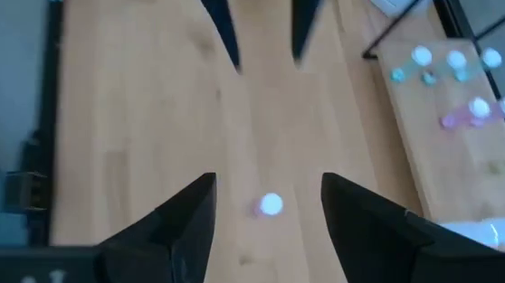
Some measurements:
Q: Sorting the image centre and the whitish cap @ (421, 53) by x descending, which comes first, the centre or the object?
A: the object
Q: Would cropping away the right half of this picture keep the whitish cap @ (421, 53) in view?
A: no
